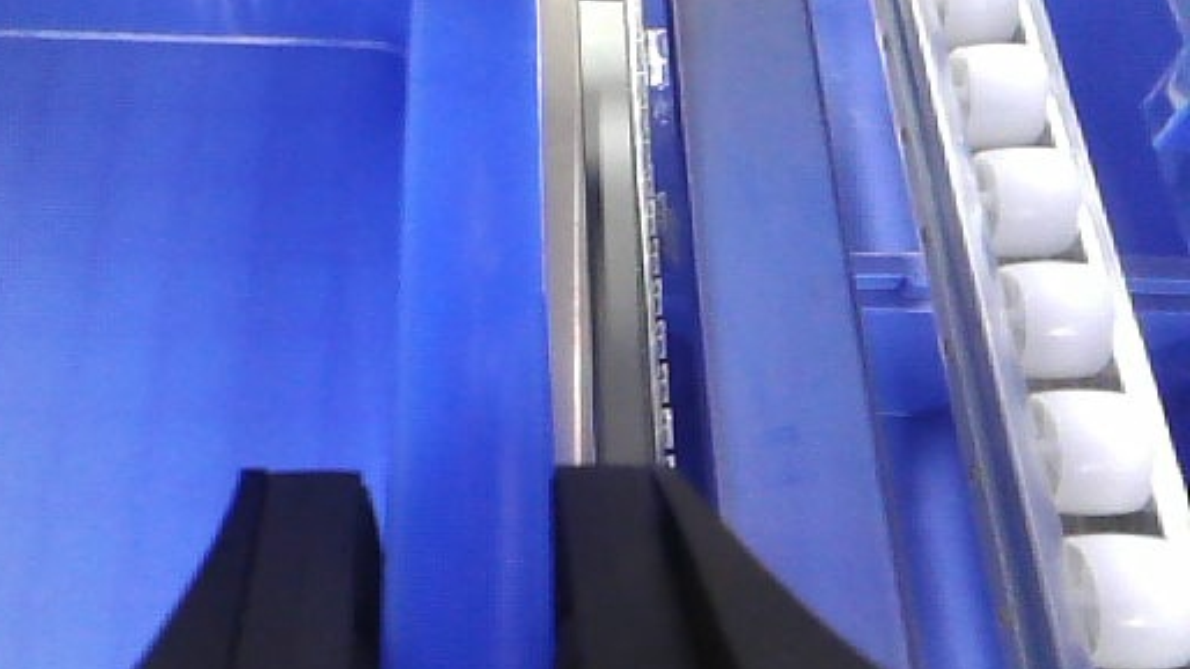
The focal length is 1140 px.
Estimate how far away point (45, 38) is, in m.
0.324
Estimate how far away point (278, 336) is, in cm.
28.5
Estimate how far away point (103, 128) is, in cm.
30.2
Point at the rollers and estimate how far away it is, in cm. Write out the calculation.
Position in the image: (1005, 197)
Opposite edges: (1023, 150), (1037, 257)
Apparent size = sqrt((1037 - 1023)**2 + (257 - 150)**2) = 108 px
Real size ~ 3.0 cm
Depth = focal length * real size / apparent size = 1140 * 3.0 / 108 = 31.7 cm
